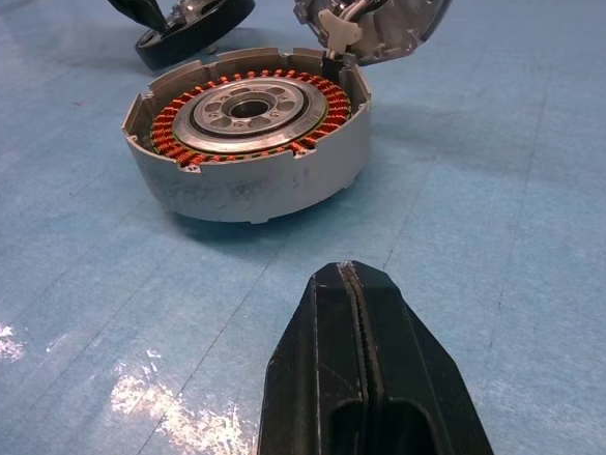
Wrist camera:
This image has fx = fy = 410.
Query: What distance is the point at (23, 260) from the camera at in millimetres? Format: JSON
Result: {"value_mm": 159}
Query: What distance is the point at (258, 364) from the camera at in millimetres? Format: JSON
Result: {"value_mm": 118}
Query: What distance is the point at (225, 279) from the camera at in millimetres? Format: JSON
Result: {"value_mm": 141}
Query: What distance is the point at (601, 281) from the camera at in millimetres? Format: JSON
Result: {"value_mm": 127}
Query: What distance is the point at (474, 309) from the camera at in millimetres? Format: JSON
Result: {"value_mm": 124}
